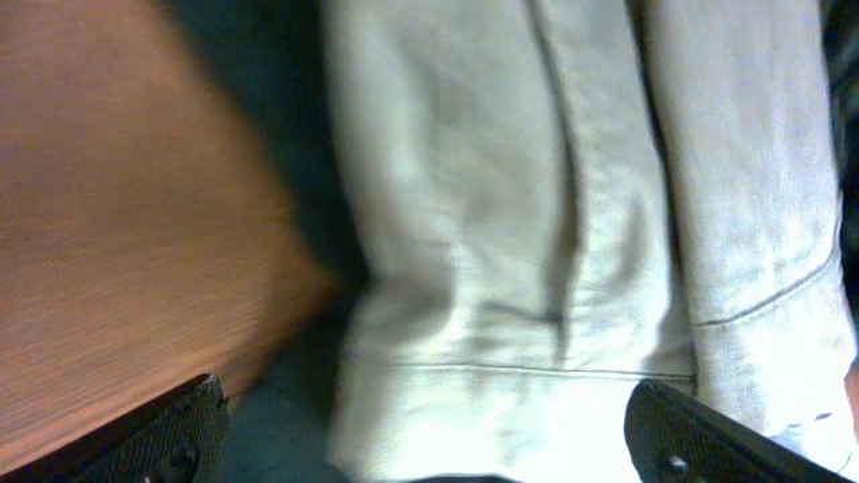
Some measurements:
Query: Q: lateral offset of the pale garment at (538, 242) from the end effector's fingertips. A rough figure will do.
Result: right 0.05m
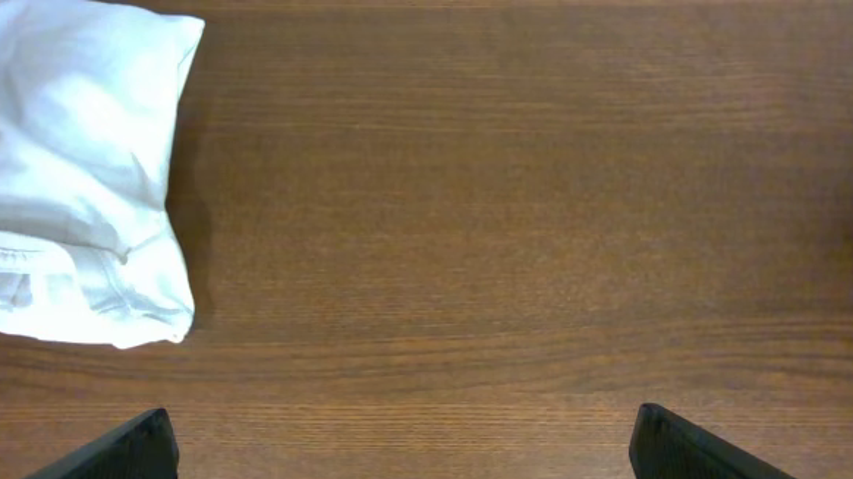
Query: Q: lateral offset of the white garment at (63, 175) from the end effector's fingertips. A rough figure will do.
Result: left 0.20m
